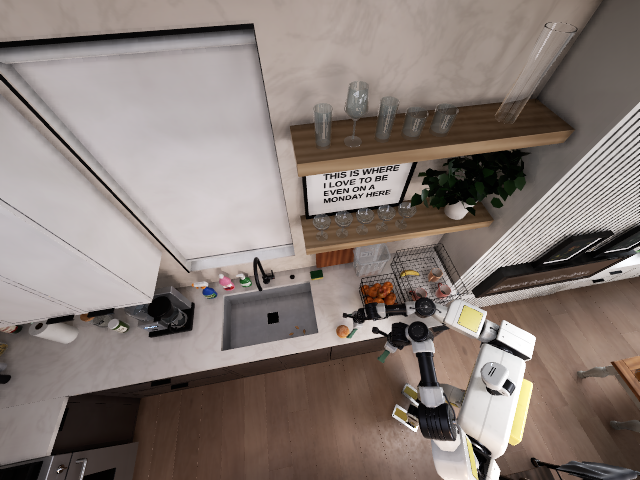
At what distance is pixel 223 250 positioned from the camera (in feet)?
5.749

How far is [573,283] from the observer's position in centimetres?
262.6

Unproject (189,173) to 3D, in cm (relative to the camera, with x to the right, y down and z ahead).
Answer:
(-61.3, -31.3, 119.9)

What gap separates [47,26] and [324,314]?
1.766 meters

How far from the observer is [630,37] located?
0.810m

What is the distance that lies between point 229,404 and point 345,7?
281.0 cm

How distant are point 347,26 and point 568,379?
3373mm

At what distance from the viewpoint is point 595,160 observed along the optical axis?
3.343 ft

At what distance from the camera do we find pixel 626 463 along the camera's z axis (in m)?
2.048

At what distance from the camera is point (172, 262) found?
167.2 centimetres

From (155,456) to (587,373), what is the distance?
12.529 ft

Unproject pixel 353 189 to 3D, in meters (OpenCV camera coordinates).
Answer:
(0.180, -0.271, 1.367)

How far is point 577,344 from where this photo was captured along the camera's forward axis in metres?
2.551

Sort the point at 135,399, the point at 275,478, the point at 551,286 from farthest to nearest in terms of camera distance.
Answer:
the point at 551,286 > the point at 135,399 > the point at 275,478

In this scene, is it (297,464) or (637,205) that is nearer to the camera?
(637,205)

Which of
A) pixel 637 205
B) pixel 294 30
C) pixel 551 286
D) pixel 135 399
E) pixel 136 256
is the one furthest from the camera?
pixel 551 286

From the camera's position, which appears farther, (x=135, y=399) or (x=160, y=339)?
(x=135, y=399)

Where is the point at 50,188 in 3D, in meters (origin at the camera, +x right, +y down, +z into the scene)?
(-0.952, -0.182, 0.901)

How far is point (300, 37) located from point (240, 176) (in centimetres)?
65.5

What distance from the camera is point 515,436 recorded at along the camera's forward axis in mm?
983

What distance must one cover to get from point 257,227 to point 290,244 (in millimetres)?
300

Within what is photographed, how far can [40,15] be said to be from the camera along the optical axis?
0.664 meters

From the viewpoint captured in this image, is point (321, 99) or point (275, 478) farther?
point (275, 478)
